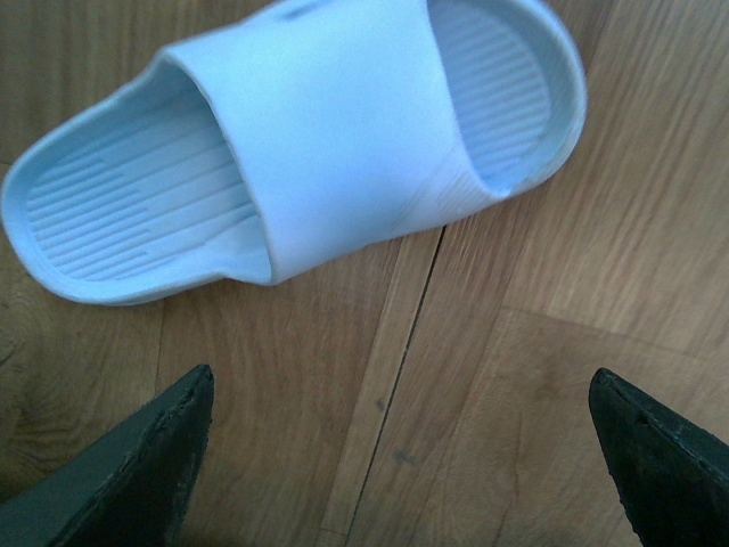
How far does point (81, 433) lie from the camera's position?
0.825 ft

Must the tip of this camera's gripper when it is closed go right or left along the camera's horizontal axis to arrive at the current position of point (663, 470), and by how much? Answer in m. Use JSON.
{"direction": "right", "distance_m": 0.044}

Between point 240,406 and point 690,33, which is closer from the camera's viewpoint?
point 690,33

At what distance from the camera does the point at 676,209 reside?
19.8 cm

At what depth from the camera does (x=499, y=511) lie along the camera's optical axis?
0.824ft

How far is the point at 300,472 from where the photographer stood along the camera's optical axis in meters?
0.250

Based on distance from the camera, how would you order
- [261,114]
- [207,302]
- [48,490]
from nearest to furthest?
1. [48,490]
2. [261,114]
3. [207,302]

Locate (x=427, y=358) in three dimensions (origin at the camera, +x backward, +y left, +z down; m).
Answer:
(-0.226, -0.031, 0.040)

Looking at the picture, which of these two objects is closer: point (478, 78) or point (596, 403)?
point (596, 403)

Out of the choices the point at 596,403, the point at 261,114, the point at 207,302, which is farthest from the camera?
the point at 207,302

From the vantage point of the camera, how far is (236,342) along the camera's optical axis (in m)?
0.230

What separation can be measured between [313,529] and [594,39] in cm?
28.3

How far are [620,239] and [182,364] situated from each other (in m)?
0.221

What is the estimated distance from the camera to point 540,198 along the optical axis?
20.1cm

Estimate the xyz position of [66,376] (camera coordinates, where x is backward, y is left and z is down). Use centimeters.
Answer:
(-24.1, 16.0, 5.2)

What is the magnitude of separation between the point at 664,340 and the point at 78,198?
0.907 ft

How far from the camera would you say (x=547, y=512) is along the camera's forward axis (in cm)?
25.0

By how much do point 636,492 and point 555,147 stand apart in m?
0.126

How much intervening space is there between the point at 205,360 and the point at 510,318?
15.5 centimetres

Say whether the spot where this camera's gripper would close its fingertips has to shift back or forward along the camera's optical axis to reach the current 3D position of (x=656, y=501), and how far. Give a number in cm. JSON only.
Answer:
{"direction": "back", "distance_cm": 2.1}

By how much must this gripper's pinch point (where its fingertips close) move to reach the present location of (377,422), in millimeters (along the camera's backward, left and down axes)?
(-138, 1, 53)

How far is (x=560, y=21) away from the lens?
182 mm

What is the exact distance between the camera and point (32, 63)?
0.197m

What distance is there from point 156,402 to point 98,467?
17mm

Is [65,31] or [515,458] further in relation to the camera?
[515,458]

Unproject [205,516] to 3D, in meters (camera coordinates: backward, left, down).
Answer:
(-0.264, 0.093, 0.139)

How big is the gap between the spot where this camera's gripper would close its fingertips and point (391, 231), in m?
0.077
